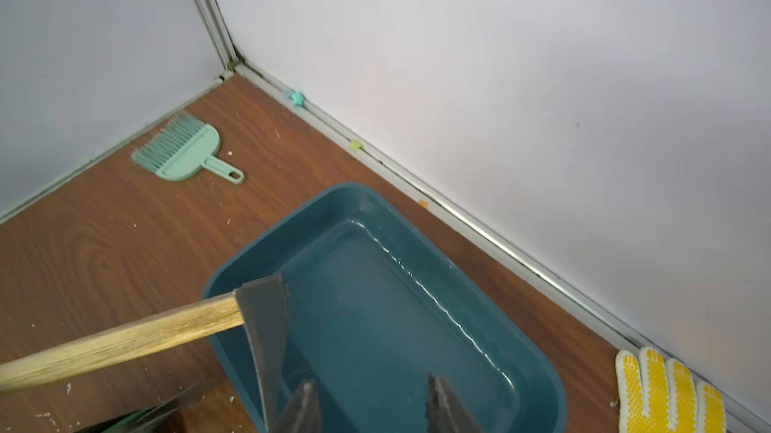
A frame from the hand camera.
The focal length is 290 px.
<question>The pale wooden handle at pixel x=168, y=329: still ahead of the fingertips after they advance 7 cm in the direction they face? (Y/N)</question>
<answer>Y</answer>
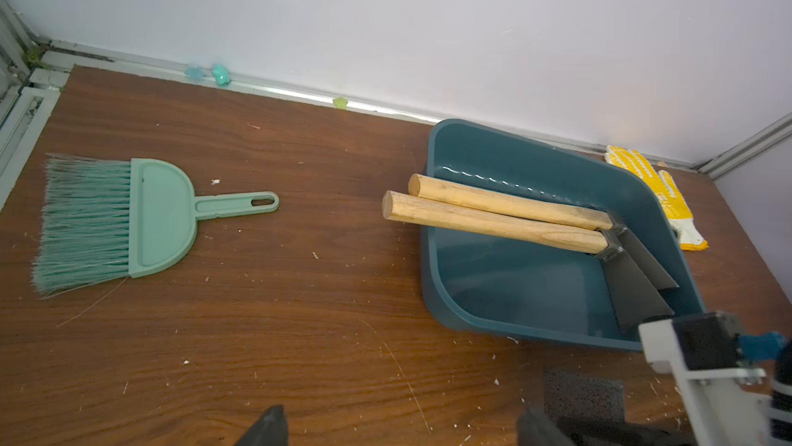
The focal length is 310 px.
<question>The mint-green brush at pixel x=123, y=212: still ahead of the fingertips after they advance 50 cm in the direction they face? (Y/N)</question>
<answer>N</answer>
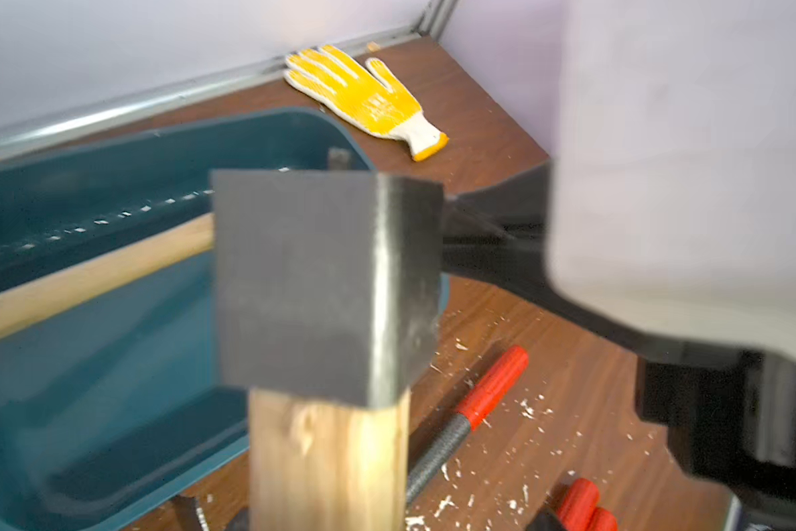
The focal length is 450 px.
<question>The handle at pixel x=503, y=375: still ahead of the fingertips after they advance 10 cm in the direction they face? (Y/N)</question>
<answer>Y</answer>
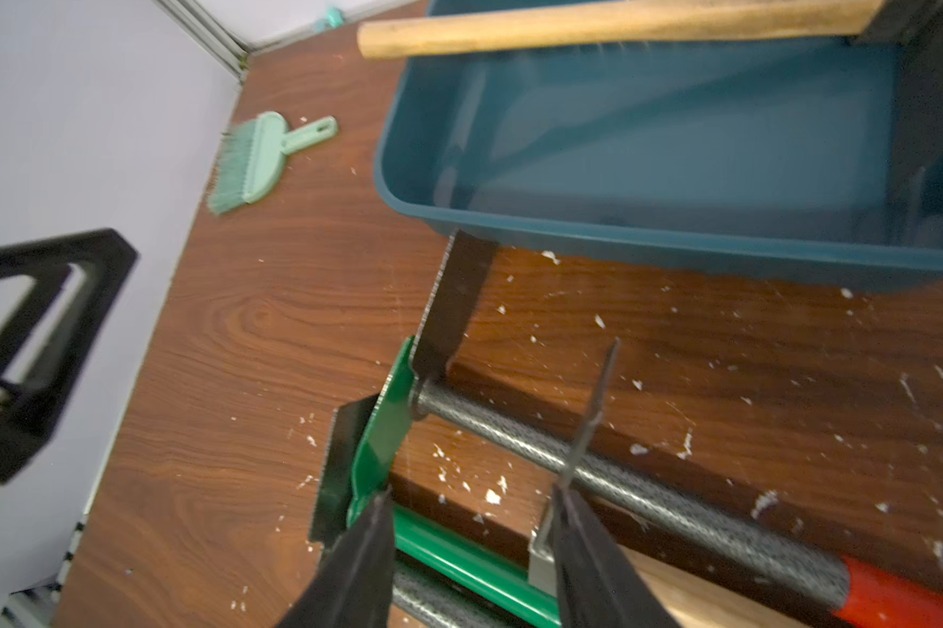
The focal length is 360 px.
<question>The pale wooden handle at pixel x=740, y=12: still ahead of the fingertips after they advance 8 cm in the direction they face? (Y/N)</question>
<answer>Y</answer>
